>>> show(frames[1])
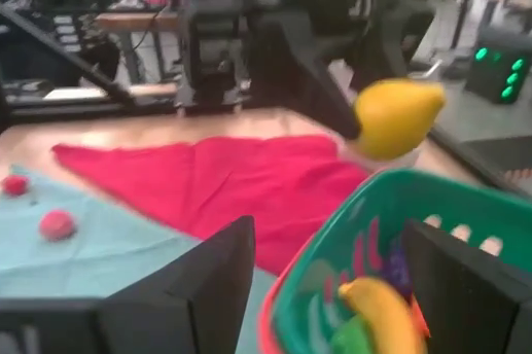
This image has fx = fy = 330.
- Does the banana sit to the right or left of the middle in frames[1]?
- Right
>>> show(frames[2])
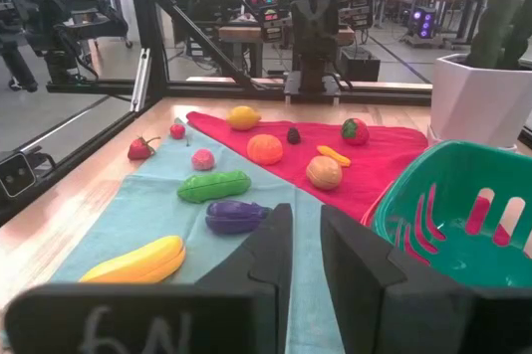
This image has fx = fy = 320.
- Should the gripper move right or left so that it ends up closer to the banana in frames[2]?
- Left
